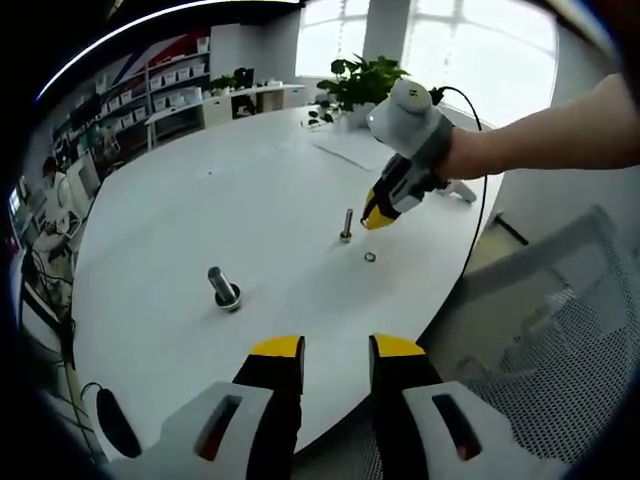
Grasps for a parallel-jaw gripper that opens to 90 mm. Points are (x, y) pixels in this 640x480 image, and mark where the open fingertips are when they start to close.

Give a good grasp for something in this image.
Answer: [[334, 221], [360, 229]]

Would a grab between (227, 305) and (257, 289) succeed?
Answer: No

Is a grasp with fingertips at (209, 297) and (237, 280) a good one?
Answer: Yes

